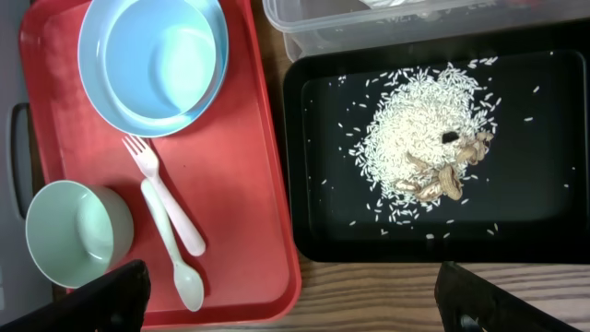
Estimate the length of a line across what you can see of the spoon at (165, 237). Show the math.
Physical size ~ 15.0 cm
Edges: (141, 189), (200, 307)
Size in the image = sqrt((200 - 141)**2 + (307 - 189)**2) = 132 px
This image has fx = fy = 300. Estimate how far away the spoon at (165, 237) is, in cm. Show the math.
Depth = focal length * physical size / size in the image = 300 * 15.0 / 132 = 34.1 cm
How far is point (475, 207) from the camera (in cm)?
27.5
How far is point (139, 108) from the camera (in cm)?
32.7
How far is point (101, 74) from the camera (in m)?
0.35
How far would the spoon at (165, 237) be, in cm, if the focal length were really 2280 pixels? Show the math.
Depth = focal length * physical size / size in the image = 2280 * 15.0 / 132 = 259.1 cm
